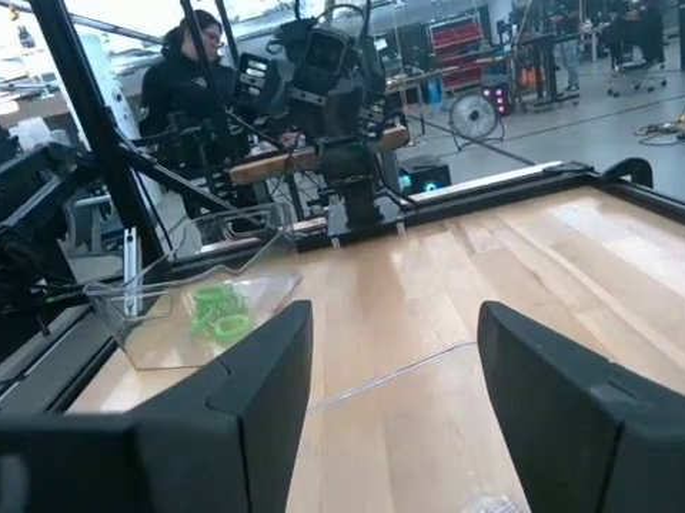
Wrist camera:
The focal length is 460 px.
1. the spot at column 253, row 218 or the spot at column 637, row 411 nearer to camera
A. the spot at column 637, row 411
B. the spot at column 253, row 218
A. the spot at column 637, row 411
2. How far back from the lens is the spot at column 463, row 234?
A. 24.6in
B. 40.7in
A. 24.6in
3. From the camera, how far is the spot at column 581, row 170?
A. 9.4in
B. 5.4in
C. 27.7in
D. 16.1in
C. 27.7in
